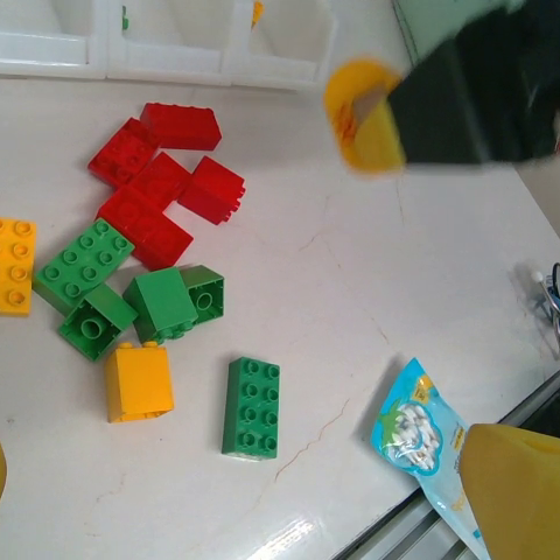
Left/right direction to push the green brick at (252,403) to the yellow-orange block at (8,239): left.
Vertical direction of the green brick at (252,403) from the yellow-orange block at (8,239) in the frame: down
